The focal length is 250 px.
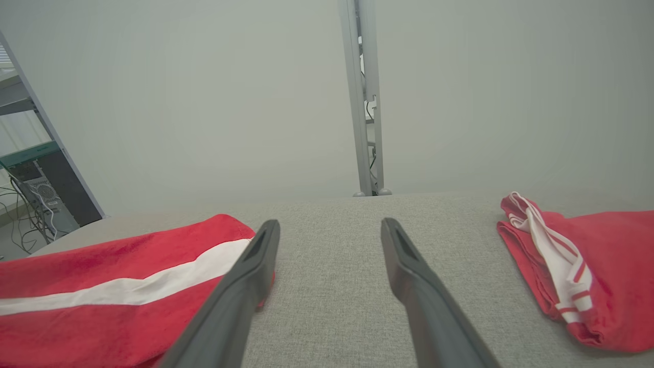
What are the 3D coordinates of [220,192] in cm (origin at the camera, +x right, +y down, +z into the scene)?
(-33.8, -3.8, 80.8)

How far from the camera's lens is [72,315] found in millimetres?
187

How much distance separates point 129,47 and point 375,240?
0.806 m

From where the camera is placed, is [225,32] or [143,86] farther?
[143,86]

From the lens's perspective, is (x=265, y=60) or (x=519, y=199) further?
(x=265, y=60)

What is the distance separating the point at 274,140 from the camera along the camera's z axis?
27.71 inches

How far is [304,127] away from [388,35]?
0.290m

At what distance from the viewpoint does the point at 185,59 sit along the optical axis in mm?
635

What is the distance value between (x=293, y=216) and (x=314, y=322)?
0.203 meters

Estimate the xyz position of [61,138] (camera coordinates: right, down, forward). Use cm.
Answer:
(-86.6, -21.4, 78.9)

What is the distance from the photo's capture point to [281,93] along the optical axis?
644mm

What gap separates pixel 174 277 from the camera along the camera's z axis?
0.236 metres

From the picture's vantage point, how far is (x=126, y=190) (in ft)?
2.810

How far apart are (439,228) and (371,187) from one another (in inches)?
17.81

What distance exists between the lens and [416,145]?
2.173ft

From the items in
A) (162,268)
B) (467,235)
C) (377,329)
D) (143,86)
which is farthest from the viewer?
(143,86)

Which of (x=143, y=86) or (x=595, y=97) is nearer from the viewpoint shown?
(x=595, y=97)

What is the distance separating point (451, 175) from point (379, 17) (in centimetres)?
42.4

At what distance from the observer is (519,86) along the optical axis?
1.827 ft

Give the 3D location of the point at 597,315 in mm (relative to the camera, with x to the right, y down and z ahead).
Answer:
(179, 73, 155)

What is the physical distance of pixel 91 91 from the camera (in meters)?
0.703

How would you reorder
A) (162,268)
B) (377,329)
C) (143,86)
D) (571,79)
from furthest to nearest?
(143,86)
(571,79)
(162,268)
(377,329)

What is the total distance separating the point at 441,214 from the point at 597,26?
568 mm
